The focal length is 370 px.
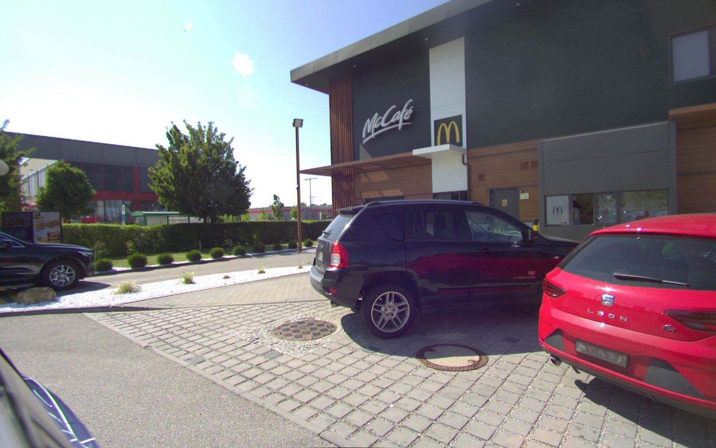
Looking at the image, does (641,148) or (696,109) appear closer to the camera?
(696,109)

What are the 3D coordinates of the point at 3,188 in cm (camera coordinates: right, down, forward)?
(-1306, -125, 1395)

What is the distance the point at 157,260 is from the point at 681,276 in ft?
52.7

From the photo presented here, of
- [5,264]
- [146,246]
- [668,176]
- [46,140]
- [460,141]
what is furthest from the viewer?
[46,140]

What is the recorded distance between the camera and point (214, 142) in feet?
68.2

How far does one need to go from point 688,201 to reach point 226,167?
18602 millimetres

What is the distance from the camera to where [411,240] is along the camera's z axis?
4.68m

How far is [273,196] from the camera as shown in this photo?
60057 mm

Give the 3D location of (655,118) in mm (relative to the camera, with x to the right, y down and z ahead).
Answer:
(9439, -3150, 11584)

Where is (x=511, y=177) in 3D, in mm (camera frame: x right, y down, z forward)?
(6139, -1717, 14408)

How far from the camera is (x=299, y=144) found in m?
17.3

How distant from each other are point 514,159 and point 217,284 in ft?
38.1

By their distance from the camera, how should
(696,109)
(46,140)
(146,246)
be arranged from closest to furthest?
(696,109), (146,246), (46,140)

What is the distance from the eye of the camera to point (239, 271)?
11.4 meters

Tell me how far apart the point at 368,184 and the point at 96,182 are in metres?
44.6

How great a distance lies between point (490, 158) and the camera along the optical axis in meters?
14.9

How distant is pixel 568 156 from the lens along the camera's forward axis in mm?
12165

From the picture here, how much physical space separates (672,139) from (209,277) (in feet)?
43.4

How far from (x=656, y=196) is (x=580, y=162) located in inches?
98.5

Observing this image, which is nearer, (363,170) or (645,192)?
(645,192)

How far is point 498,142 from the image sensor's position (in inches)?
581

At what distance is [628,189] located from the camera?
36.7ft

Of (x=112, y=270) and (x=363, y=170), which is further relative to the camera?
(x=363, y=170)
